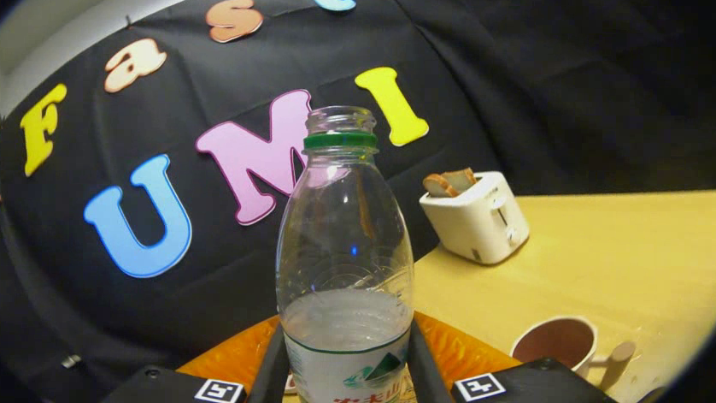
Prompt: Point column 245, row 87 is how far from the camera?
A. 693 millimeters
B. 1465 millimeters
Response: A. 693 millimeters

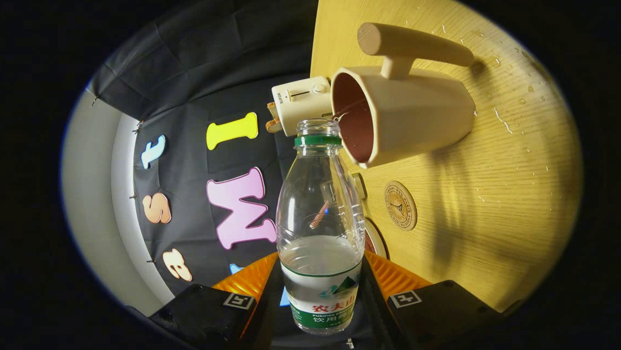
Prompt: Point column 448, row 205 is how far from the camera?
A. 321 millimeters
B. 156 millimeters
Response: B. 156 millimeters

